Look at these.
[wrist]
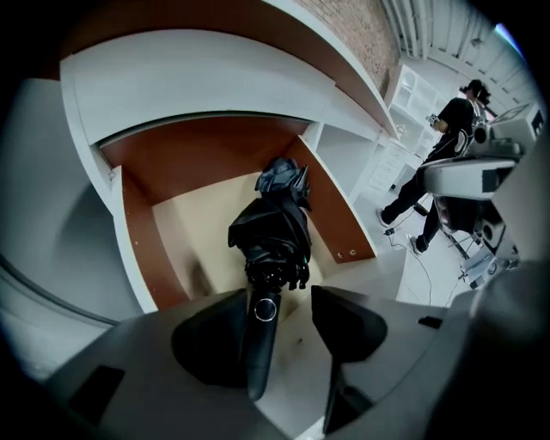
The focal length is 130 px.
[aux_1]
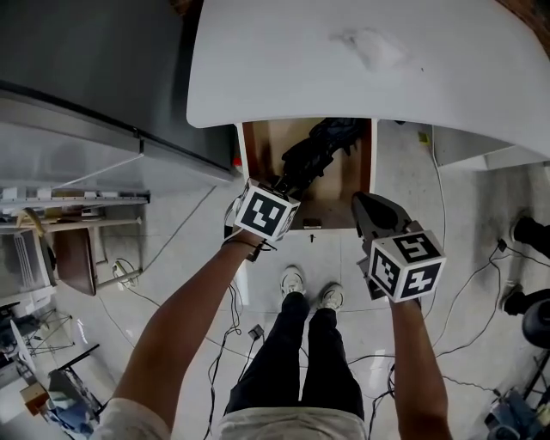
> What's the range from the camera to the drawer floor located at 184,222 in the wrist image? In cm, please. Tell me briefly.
18.0 cm, roughly.
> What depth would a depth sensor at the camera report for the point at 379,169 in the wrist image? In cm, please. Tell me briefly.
139.7 cm from the camera.
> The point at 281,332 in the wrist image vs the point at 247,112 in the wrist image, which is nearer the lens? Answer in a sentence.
The point at 247,112 in the wrist image is nearer the lens.
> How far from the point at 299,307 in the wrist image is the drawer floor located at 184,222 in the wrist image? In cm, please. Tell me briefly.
About 24.0 cm.
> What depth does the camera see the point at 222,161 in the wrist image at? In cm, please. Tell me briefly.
About 18.5 cm from the camera.
